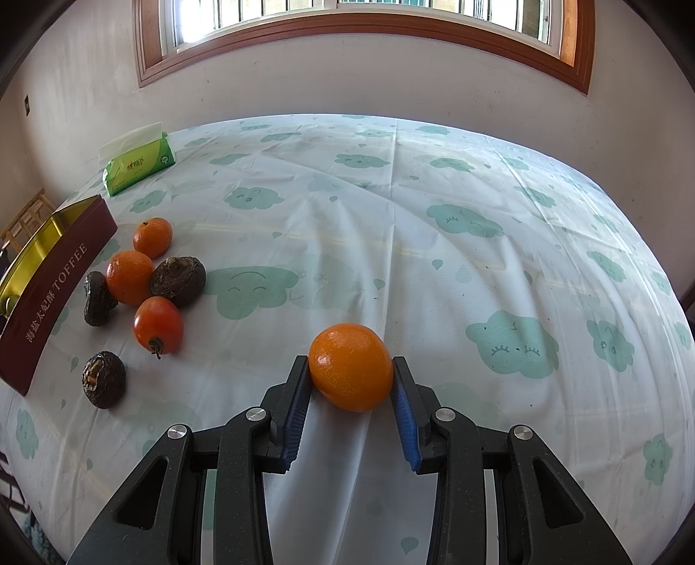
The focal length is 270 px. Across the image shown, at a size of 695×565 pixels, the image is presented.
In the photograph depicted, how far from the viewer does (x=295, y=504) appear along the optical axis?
8.6cm

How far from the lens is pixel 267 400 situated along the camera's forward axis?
8.8 centimetres

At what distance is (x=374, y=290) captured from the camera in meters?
0.16

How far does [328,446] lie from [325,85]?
812mm

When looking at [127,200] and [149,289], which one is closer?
[149,289]

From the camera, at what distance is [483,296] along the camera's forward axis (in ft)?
0.52

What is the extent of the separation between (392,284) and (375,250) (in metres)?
0.03

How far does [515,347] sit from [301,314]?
127 millimetres

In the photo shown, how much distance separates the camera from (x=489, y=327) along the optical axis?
14.2 centimetres

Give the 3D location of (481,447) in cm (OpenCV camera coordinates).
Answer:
(3.8, 4.4, 6.0)

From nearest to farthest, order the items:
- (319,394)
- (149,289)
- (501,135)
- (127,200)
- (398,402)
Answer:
(398,402) → (319,394) → (149,289) → (127,200) → (501,135)

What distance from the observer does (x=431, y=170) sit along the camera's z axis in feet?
0.92

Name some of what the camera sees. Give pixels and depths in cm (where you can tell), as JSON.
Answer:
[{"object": "wood-framed window", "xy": [365, 27]}, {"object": "cloud-print cloth", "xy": [434, 270], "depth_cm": 17.2}]

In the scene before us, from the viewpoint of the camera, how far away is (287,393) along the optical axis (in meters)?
0.09

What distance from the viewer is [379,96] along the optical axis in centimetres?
58.1

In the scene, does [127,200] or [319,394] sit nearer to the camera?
[319,394]

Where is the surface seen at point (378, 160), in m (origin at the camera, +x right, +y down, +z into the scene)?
(0.036, -0.162, 0.294)

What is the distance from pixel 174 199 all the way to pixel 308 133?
0.24m
